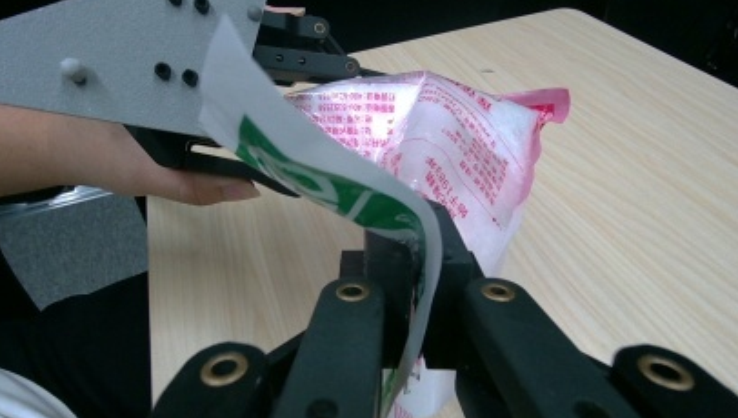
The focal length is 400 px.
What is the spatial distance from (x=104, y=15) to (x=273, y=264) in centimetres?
20.9

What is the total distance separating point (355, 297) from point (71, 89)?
0.293 ft

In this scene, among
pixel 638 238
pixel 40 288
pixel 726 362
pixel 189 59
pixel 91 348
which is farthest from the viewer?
pixel 40 288

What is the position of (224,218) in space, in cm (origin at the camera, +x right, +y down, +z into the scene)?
(-11.6, 0.8, 31.8)

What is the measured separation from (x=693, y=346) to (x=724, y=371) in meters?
0.017

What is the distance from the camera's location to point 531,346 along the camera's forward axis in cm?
5.8

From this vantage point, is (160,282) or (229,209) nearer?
(160,282)

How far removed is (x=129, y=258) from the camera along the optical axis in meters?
1.092

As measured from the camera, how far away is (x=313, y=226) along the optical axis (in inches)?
12.19

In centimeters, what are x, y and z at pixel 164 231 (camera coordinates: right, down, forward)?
(-16.2, 1.8, 31.2)

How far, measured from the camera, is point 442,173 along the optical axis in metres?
0.131

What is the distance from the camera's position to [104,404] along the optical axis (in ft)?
1.104

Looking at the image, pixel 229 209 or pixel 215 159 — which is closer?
pixel 215 159

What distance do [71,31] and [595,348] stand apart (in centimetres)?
28.3

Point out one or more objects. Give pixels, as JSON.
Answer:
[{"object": "thin green-and-white strip", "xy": [348, 193]}]

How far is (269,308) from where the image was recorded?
264 mm

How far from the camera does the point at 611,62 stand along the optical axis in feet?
1.519

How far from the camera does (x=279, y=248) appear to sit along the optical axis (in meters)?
0.296
